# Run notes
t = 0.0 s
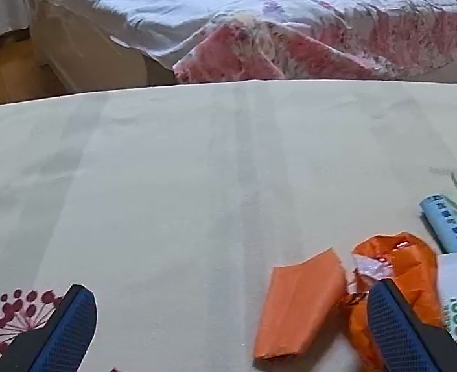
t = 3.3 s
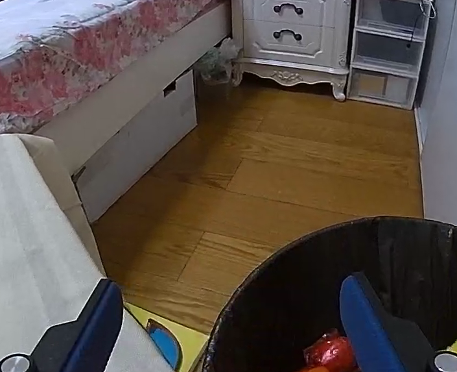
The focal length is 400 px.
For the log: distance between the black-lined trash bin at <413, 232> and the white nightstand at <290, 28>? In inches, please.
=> That's roughly 57.5 in.
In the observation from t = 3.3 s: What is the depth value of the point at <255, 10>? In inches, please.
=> I'd estimate 61.9 in.
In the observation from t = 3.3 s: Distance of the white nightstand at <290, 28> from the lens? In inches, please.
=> The depth is 62.2 in.
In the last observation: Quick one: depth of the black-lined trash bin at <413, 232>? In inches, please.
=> It's about 12.0 in away.
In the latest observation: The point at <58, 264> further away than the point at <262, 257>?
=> no
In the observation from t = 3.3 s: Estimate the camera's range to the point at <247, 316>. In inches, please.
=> Estimated at 11.0 in.
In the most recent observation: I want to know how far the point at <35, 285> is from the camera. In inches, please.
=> Estimated at 7.4 in.
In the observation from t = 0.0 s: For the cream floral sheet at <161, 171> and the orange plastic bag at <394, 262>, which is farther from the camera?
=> It's the cream floral sheet.
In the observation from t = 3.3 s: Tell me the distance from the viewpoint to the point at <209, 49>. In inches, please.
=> The point at <209, 49> sits about 60.6 in away.
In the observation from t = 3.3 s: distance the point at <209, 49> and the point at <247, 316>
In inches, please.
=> roughly 55.9 in
